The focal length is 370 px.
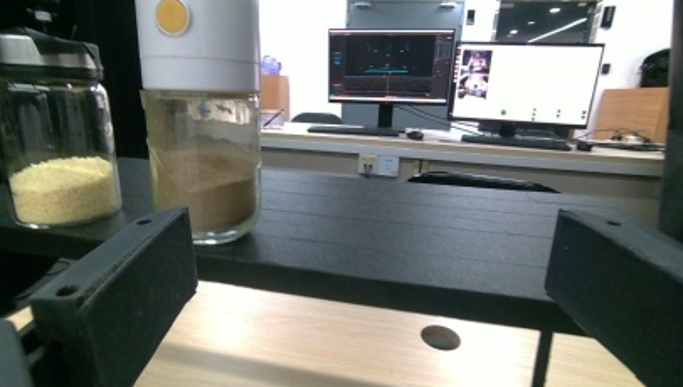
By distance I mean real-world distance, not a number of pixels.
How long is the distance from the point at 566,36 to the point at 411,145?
356.6cm

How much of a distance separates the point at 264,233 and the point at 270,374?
25.1 centimetres

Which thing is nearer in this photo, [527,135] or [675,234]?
[675,234]

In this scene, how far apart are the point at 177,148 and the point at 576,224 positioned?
16.3 centimetres

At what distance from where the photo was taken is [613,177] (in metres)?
1.40

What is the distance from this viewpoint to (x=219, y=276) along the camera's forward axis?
188mm

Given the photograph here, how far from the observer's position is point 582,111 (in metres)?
1.57

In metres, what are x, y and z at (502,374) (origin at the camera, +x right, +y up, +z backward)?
(0.181, -0.204, -0.412)

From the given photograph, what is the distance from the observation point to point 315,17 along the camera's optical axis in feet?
14.06

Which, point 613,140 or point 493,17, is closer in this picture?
point 613,140

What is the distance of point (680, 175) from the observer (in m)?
1.10

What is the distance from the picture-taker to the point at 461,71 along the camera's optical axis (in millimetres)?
1656

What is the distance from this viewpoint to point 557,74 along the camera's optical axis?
5.134ft

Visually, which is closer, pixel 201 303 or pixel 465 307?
pixel 465 307

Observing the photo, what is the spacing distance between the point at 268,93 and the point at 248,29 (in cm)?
446.1

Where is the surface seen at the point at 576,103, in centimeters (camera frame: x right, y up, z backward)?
(100.5, 38.6, -157.3)

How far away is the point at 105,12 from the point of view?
51.16 inches
